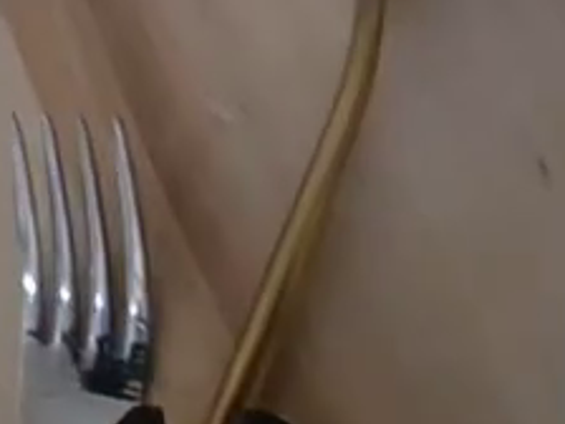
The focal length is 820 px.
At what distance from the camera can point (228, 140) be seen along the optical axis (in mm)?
126

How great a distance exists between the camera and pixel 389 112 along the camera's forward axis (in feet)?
0.407

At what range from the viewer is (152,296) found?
0.125m

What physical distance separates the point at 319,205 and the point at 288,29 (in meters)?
0.027

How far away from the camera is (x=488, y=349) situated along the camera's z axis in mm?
119

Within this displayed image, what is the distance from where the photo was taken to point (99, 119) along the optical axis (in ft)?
0.424

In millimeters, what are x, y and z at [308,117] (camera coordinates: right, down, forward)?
(3, -14, 125)

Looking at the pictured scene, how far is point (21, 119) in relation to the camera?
0.131 meters

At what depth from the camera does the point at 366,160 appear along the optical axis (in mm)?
124

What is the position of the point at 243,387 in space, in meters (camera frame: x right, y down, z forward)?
(-0.006, 0.026, 0.121)

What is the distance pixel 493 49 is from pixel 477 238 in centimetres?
2.6

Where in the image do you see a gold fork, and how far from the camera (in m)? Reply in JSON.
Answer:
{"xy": [319, 167], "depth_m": 0.124}

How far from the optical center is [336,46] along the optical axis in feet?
0.414

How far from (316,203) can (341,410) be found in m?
0.031

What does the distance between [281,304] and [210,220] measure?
0.054ft
